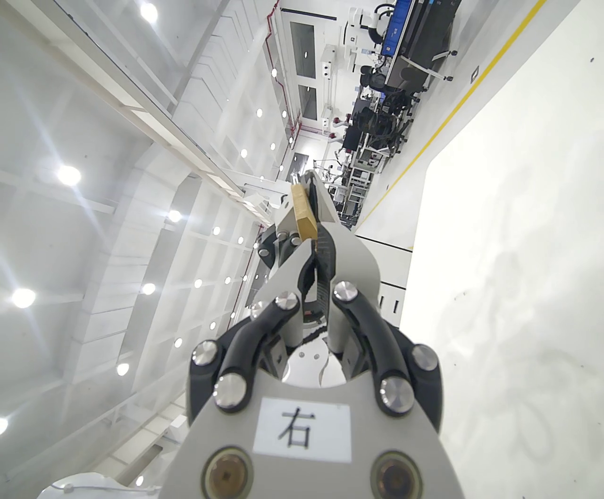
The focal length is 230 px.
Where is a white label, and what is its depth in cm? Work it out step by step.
Location: (292, 428)
Opposite edges: (257, 425), (350, 434)
Apparent size = √((350 - 257)² + (434 - 425)²) = 93 px
Actual size ≈ 2.2 cm
Depth = focal length × actual size / apparent size = 230 × 2.2 / 93 = 5.4 cm
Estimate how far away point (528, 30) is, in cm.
125.6
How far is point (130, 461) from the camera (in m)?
3.03
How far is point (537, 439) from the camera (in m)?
0.17
